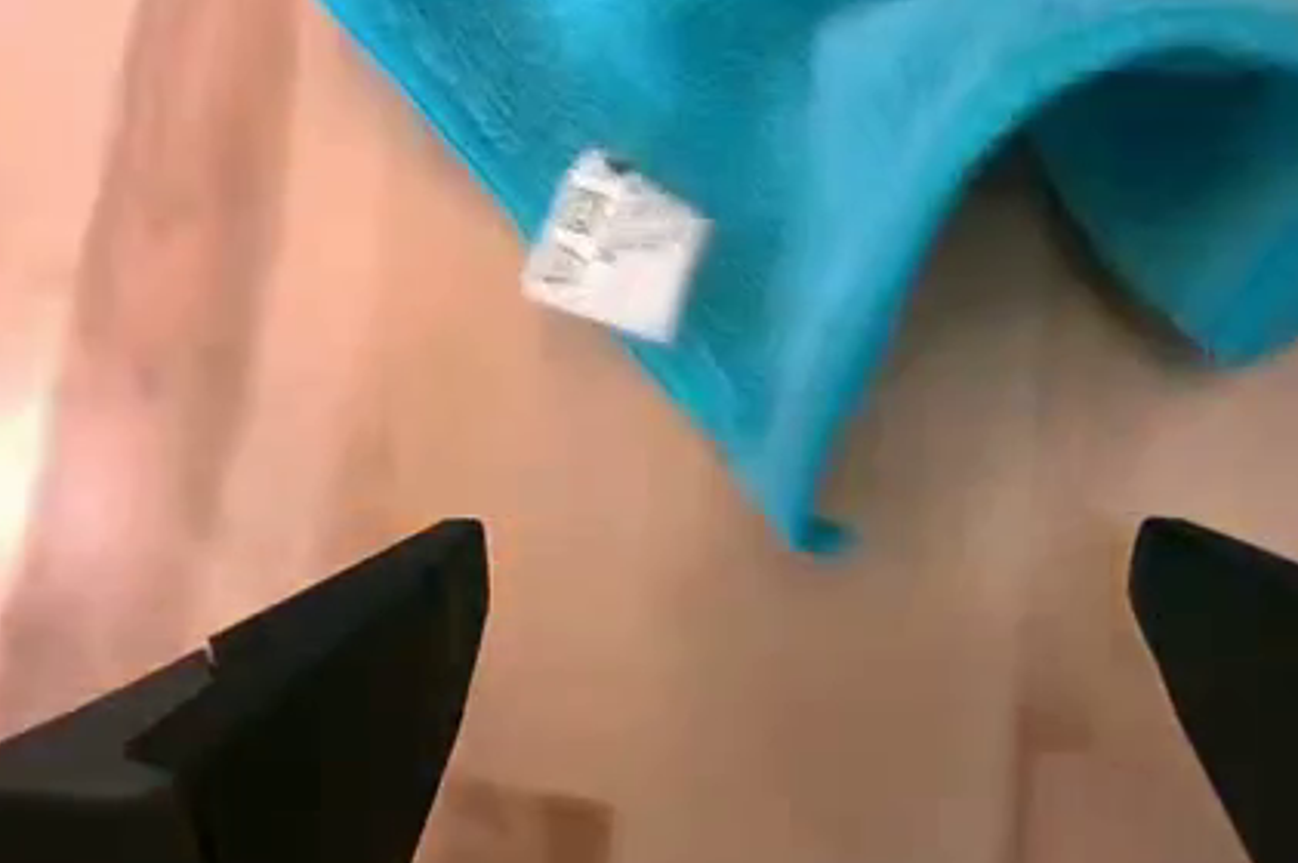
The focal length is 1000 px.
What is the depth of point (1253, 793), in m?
0.088
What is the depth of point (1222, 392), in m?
0.123
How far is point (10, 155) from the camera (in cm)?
15.8
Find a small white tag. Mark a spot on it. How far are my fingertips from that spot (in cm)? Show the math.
Where the fingertips would meet: at (816, 563), depth ≈ 11.0 cm
Small white tag: at (615, 248), depth ≈ 12.9 cm
Ahead = object depth - fingertip depth = 12.9 - 11.0 = 1.9 cm
Right of the fingertips ≈ -2.4 cm
Down from the fingertips ≈ -3.7 cm
Straight-line distance = sqrt(ahead^2 + right^2 + down^2) = sqrt(1.9^2 + (-2.4)^2 + (-3.7)^2) = 4.8 cm
